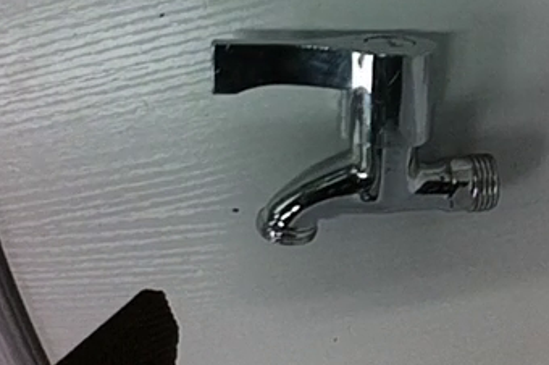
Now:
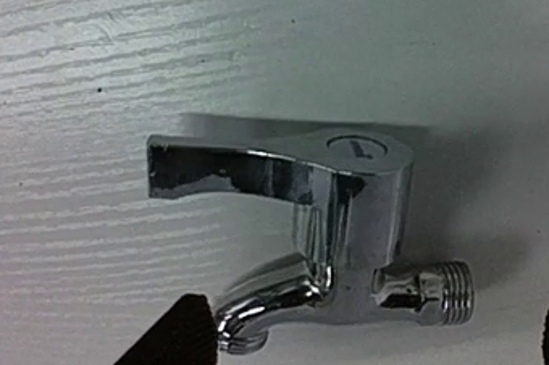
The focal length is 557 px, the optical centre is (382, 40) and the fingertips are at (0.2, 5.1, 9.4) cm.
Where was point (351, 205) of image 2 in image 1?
[389, 87]
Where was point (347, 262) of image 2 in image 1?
[388, 141]
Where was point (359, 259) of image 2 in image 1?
[398, 137]
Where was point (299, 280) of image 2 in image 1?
[346, 169]
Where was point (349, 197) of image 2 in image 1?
[387, 80]
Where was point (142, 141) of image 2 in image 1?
[202, 57]
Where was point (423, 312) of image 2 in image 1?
[455, 197]
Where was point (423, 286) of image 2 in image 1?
[455, 174]
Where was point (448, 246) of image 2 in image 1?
[475, 140]
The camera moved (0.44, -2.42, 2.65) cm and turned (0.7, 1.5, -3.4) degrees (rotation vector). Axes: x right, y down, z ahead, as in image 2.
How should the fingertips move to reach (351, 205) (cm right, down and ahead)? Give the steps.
In image 1: (389, 87)
Lens distortion: small
Corrected for the turn = (389, 87) rotated by (-0.7, -1.5, 3.4) degrees = (371, 94)
Shift in y = 94 − 205 = -111 px
Pixels from centre = 94 − 40 = 54 px
Depth = (focal length × move down − pixels from centre × move ahead) ÷ shift = (557 × (-2.42) − 54 × 2.65) ÷ (-111) = (-1347.94 − 143.1) ÷ (-111) = -1491.04 ÷ (-111) = 13.4 cm
Right of the camera = (x − centre x) × depth ÷ focal length = (351 − 382) × 13.4 ÷ 557 = -0.7 cm
Down from the camera = (y − centre y) × depth ÷ focal length = (205 − 40) × 13.4 ÷ 557 = 4.0 cm
From the fingertips = (right, down, depth) − fingertips = (-0.7, 4.0, 13.4) − (0.2, 5.1, 9.4) = (-0.9, -1.1, 4.0) cm
Is that point where the fingertips would close? no
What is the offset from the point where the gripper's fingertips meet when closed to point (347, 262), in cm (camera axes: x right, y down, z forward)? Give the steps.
In image 1: (388, 141)
Lens distortion: too large to triangulate
Estimated depth ≈ 13.8 cm
Right of the camera ≈ -0.9 cm
Down from the camera ≈ 5.8 cm
From the fingertips = (right, down, depth) − fingertips = (-0.9, 5.8, 13.8) − (0.2, 5.1, 9.4) = (-1.1, 0.7, 4.4) cm
Is that point where the fingertips would close? no
